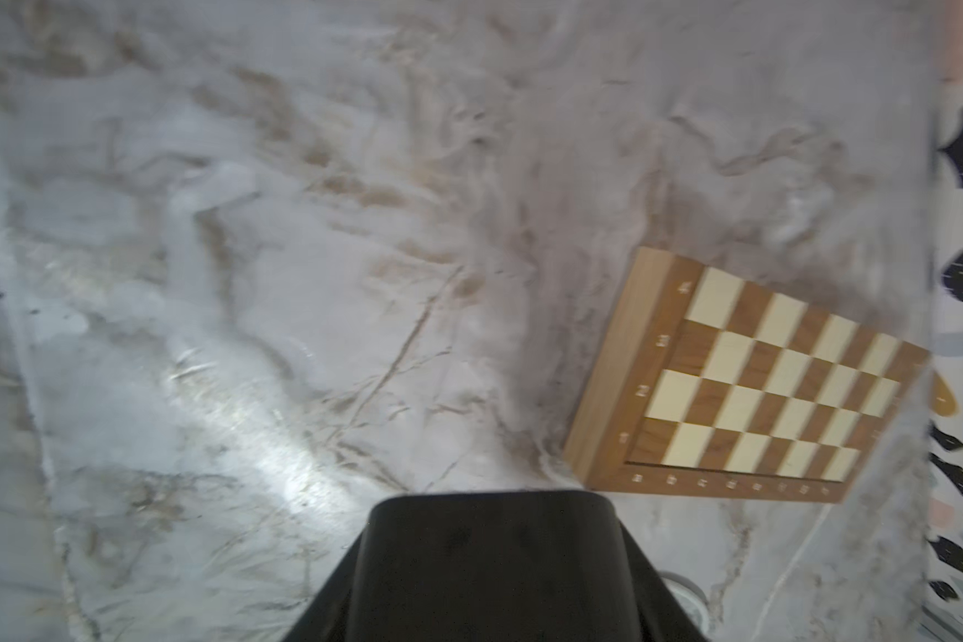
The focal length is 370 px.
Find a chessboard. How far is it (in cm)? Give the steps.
Pixel: (744, 392)
Edge pixels: (709, 495), (785, 295)
Size in the image = sqrt((785 - 709)^2 + (495 - 295)^2) = 214 px
Physical size ≈ 12.3 cm
Depth = focal length * physical size / size in the image = 370 * 12.3 / 214 = 21.3 cm
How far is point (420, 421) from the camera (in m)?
0.194
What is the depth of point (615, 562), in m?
0.065
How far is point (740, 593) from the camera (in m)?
0.348
